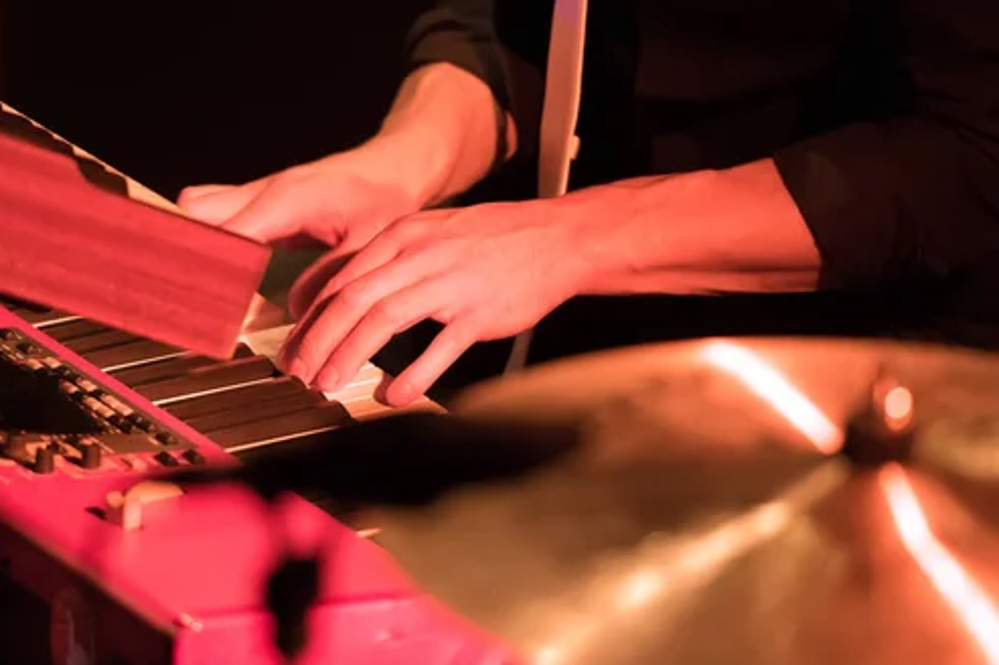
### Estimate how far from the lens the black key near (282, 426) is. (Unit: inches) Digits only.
55.9

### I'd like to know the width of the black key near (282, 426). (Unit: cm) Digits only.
1.2

